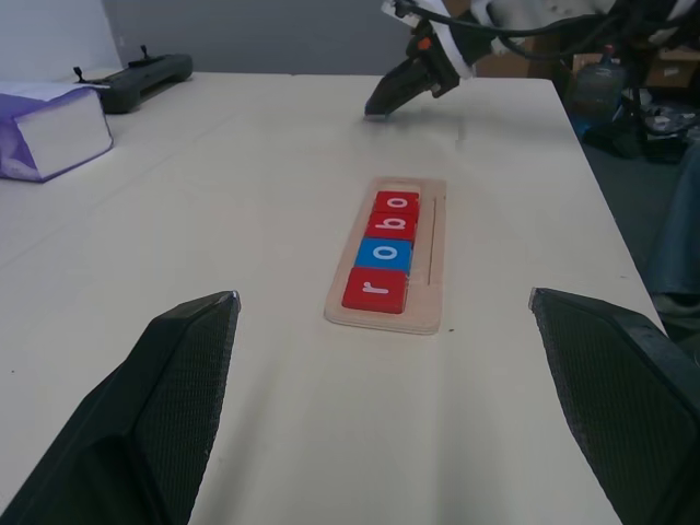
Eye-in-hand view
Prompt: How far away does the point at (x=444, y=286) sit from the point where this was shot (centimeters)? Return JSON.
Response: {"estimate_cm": 25.6}

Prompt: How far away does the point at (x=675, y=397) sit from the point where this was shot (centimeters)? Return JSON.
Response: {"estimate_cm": 6.1}

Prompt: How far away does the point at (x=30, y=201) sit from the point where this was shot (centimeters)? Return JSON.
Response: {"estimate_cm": 36.2}

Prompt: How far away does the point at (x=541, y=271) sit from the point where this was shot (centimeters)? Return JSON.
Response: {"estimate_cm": 26.6}

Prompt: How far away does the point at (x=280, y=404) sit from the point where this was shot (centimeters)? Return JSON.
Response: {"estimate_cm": 18.8}

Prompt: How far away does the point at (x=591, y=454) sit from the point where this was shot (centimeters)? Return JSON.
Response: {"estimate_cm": 7.9}

